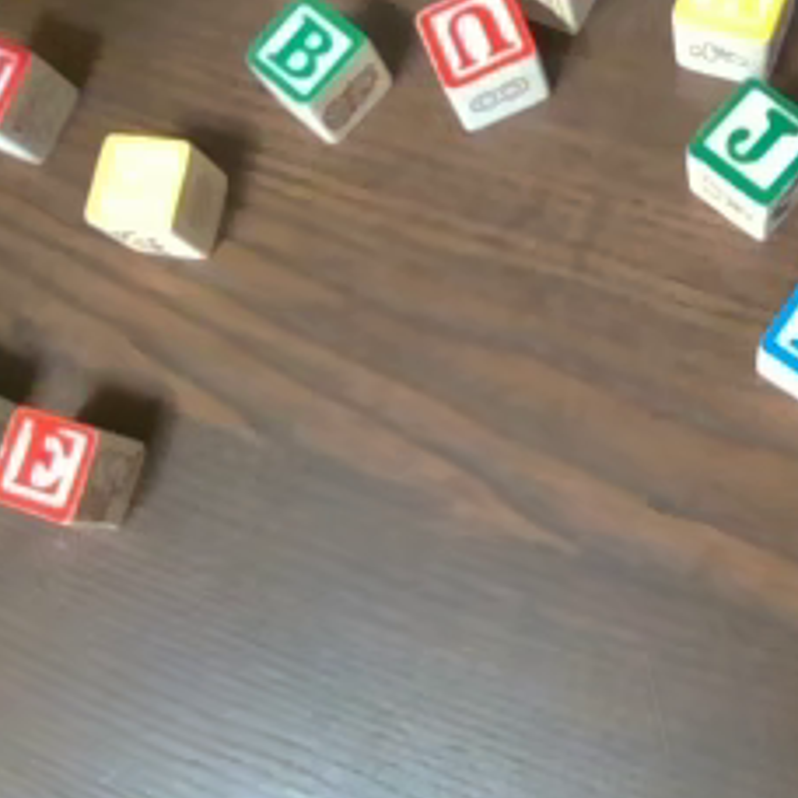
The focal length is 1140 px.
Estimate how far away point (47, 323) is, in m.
0.384
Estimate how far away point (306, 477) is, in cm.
35.7
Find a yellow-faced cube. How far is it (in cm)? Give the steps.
Location: (159, 187)
Endpoints: (97, 180), (222, 212)
Apparent span = √((222 - 97)² + (212 - 180)²) = 129 px
True span ≈ 3.9 cm
Depth = focal length × true span / apparent span = 1140 × 3.9 / 129 = 34.5 cm
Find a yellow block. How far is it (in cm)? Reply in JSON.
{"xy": [733, 1], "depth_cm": 33.3}
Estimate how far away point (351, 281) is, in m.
0.369
